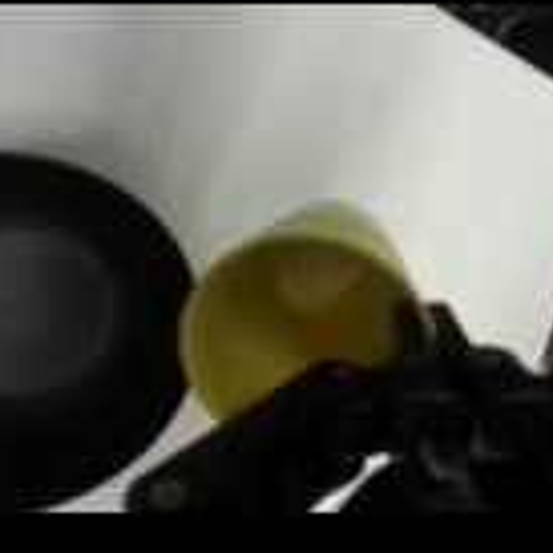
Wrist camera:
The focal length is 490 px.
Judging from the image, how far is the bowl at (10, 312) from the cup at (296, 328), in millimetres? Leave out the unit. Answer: 175
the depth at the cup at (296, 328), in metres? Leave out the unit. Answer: 0.206
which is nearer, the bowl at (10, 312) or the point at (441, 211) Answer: bowl at (10, 312)
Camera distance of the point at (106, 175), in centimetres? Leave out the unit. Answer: 30.0
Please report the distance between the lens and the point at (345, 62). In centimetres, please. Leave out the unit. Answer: 33.7
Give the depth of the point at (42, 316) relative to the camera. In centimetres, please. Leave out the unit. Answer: 29.6
